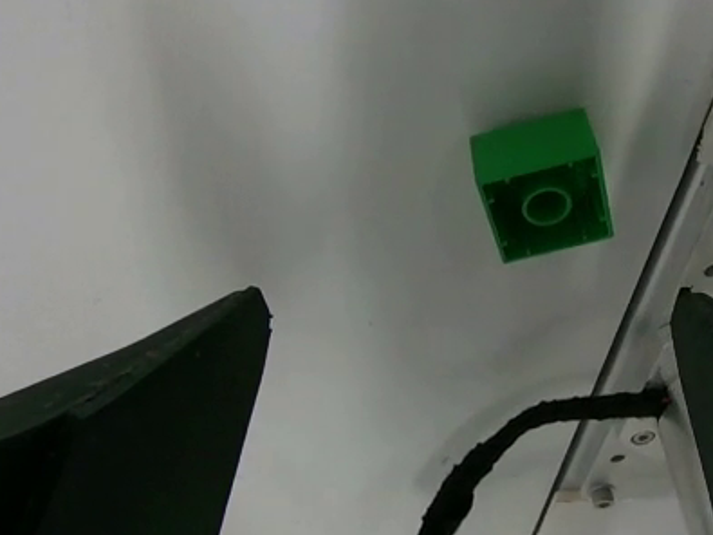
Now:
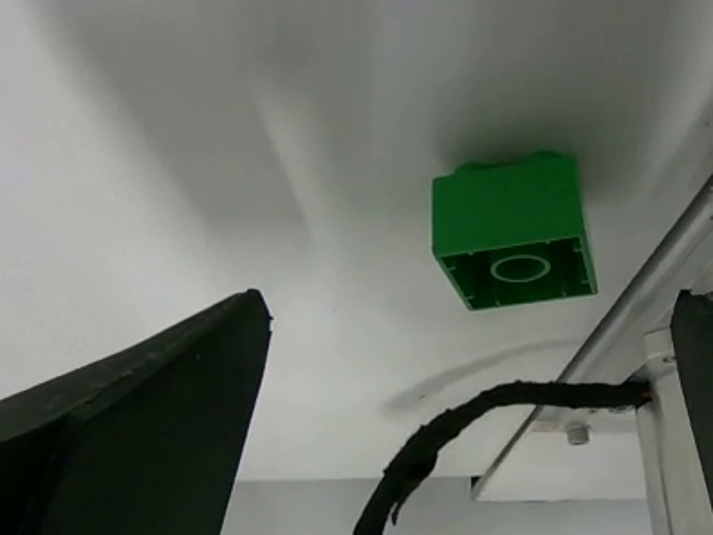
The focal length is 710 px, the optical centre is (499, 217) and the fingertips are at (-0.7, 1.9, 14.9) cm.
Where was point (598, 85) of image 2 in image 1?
[599, 36]
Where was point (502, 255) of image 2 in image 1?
[532, 188]
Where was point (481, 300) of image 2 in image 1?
[513, 249]
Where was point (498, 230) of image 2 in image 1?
[528, 160]
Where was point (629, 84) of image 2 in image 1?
[622, 34]
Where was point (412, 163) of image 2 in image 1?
[450, 126]
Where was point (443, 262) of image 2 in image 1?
[483, 193]
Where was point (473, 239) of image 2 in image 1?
[508, 169]
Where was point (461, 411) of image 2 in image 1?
[491, 443]
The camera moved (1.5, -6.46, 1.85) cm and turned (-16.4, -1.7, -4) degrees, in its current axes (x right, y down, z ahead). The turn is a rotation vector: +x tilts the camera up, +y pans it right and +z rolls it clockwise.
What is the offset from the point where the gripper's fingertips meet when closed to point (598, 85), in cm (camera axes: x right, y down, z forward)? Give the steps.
In image 1: (599, 36)
Lens distortion: small
With the camera's turn undone = (599, 36) rotated by (16.4, 1.7, 4) degrees = (656, -196)
Parallax in y = -196 − 85 = -281 px
Pixels from centre = -196 − 217 = -413 px
Depth = (focal length × move down − pixels from centre × move ahead) / parallax = (710 × (-6.46) − (-413) × 1.85) / (-281) = (-4586.6 − (-764.05)) / (-281) = -3822.55 / (-281) = 13.6 cm
Right of the camera = (x − centre x) × depth / focal length = (598 − 499) × 13.6 / 710 = 1.9 cm
Down from the camera = (y − centre y) × depth / focal length = (85 − 217) × 13.6 / 710 = -2.5 cm
Offset = (right, down, depth) − fingertips = (1.9, -2.5, 13.6) − (-0.7, 1.9, 14.9) = (2.6, -4.4, -1.3) cm
Would closing now pinch that exact spot? no
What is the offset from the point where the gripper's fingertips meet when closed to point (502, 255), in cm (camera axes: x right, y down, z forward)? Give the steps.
In image 1: (532, 188)
Lens distortion: small
With the camera's turn undone = (532, 188) rotated by (16.4, 1.7, 4) degrees = (565, -21)
Parallax in y = -21 − 255 = -276 px
Pixels from centre = -21 − 217 = -238 px
Depth = (focal length × move down − pixels from centre × move ahead) / parallax = (710 × (-6.46) − (-238) × 1.85) / (-276) = (-4586.6 − (-440.3)) / (-276) = -4146.3 / (-276) = 15.0 cm
Right of the camera = (x − centre x) × depth / focal length = (502 − 499) × 15.0 / 710 = 0.1 cm
Down from the camera = (y − centre y) × depth / focal length = (255 − 217) × 15.0 / 710 = 0.8 cm
Offset = (right, down, depth) − fingertips = (0.1, 0.8, 15.0) − (-0.7, 1.9, 14.9) = (0.8, -1.1, 0.1) cm
Would closing now pinch that exact spot? maybe
